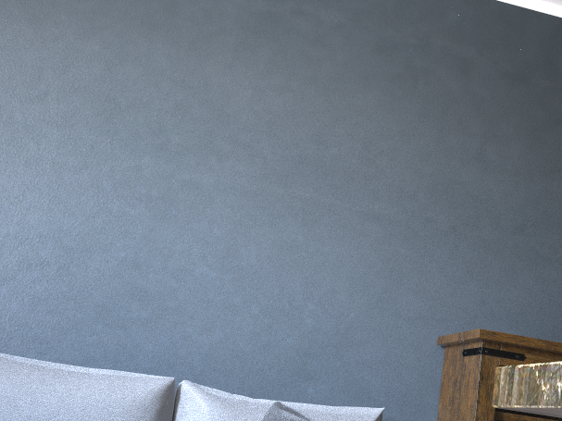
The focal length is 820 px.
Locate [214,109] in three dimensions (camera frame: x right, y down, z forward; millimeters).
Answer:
(-305, -460, 3836)

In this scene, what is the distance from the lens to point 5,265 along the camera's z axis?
3.49m

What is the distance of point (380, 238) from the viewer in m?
3.86

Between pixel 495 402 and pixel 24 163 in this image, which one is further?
pixel 24 163

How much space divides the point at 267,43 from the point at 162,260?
115 cm

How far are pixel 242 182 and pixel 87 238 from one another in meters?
0.73

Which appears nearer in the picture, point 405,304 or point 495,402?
point 495,402

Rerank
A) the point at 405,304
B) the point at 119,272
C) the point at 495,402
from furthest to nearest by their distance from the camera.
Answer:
the point at 405,304, the point at 119,272, the point at 495,402

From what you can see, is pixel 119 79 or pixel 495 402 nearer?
pixel 495 402

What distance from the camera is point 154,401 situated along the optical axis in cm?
315

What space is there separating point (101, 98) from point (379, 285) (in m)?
1.52

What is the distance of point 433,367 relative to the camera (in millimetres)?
3771

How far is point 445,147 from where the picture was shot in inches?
159

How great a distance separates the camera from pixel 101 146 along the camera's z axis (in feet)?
12.1

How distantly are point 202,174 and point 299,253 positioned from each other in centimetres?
57

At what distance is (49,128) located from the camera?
366cm

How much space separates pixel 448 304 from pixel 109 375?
1.62 meters

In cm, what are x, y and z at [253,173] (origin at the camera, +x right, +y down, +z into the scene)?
(-13, -17, 381)

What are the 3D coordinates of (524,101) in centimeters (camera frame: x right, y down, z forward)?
(124, -55, 419)

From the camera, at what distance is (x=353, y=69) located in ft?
13.2

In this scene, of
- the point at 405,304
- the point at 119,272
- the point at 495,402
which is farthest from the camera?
the point at 405,304

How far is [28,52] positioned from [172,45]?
2.08 feet

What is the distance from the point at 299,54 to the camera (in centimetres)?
399
